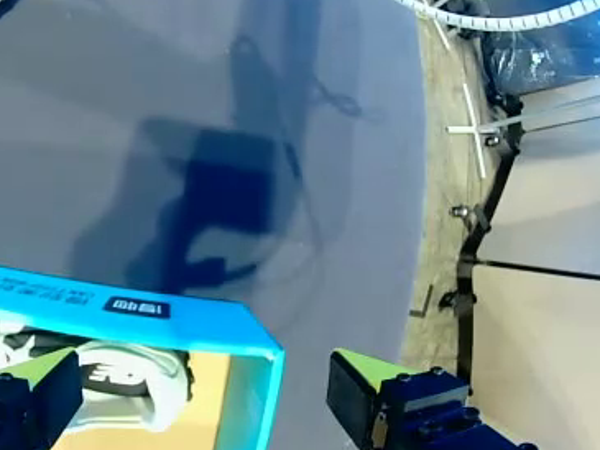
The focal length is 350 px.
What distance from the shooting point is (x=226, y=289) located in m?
0.364

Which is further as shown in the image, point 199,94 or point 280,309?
point 280,309

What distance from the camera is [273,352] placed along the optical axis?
9.27 inches

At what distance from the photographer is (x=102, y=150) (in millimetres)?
314

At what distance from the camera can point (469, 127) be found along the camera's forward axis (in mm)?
1556

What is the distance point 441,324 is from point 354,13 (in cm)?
144.1

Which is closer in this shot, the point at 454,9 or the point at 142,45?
the point at 142,45

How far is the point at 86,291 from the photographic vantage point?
10.80 inches

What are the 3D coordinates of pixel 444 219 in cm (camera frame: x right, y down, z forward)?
(66.8, -2.4, 149.2)

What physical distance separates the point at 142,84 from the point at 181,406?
0.329 metres

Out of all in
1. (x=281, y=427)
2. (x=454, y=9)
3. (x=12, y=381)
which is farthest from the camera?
(x=454, y=9)

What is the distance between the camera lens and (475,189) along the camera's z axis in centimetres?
158.2

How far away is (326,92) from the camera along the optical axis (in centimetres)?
40.7

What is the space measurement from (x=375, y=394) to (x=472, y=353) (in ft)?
5.593

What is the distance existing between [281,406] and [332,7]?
52.7cm

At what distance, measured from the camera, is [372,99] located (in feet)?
1.418

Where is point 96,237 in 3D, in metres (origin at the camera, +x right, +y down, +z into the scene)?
(-0.207, 0.013, 0.313)

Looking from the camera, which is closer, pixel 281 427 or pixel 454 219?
pixel 281 427

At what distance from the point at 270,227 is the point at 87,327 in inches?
8.94

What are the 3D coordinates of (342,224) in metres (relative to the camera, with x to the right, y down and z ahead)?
(0.051, -0.001, 0.414)

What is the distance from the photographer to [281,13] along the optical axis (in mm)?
388

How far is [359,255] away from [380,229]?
0.045 metres

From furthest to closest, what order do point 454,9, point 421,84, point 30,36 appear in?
1. point 454,9
2. point 421,84
3. point 30,36
